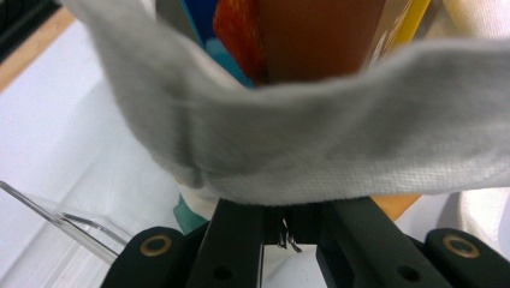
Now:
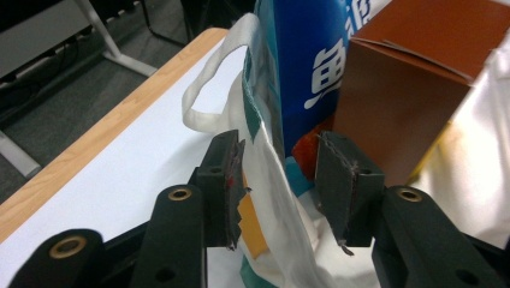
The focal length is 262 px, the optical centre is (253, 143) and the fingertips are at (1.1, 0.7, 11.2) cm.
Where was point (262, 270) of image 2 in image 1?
[197, 204]
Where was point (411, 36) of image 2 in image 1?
out of view
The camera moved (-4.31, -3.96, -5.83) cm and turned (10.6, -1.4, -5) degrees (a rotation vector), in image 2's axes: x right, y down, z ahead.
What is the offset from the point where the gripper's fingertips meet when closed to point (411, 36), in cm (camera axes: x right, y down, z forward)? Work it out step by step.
In image 1: out of view, so can't triangulate
Depth ≈ 12.8 cm
Right of the camera = (x - centre x) × depth / focal length = (411 - 253) × 12.8 / 262 = 7.7 cm
Down from the camera = (y - centre y) × depth / focal length = (36 - 143) × 12.8 / 262 = -5.2 cm
From the fingertips = (right, down, depth) - fingertips = (7.7, -5.2, 12.8) - (1.1, 0.7, 11.2) = (6.6, -5.9, 1.6) cm
Would closing now pinch that exact spot? no
